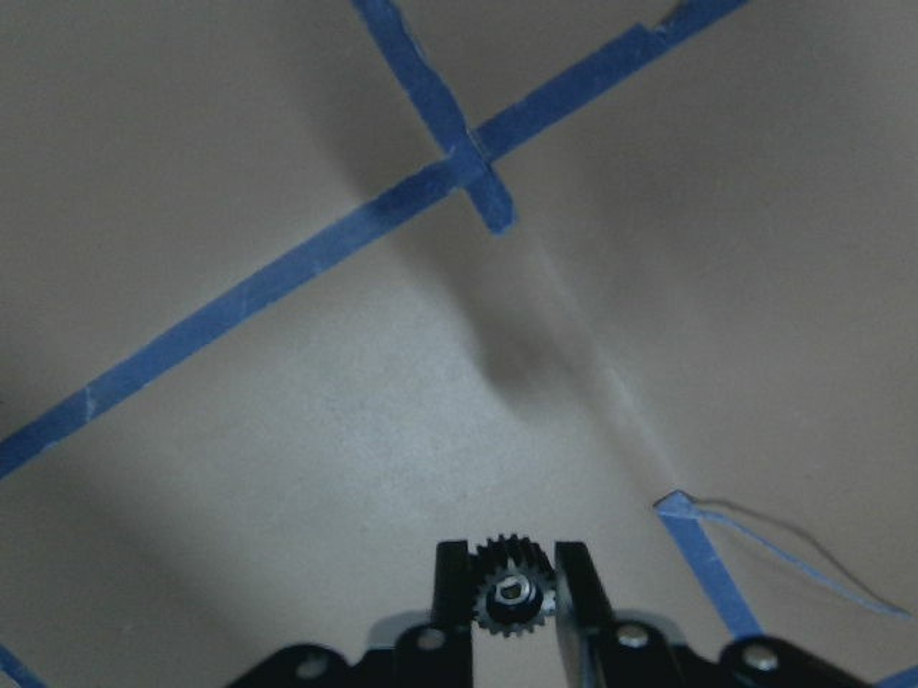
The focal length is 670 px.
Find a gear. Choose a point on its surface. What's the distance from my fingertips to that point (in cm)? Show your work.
Where the fingertips would meet: pixel (511, 584), depth ≈ 16.0 cm
Gear: pixel (514, 574), depth ≈ 15.5 cm
Ahead = object depth - fingertip depth = 15.5 - 16.0 = -0.5 cm
Right of the fingertips ≈ 0.0 cm
Down from the fingertips ≈ -0.4 cm
Total distance = √(ahead² + right² + down²) = √((-0.5)² + 0.0² + (-0.4)²) = 0.6 cm
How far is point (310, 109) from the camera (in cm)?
17.7
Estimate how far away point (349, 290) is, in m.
0.19
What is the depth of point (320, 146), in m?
0.18
